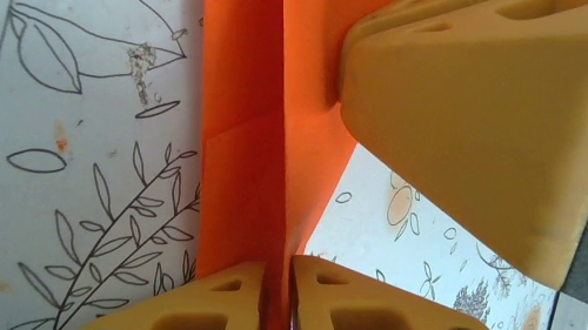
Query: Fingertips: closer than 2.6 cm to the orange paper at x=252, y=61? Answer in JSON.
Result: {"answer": false}
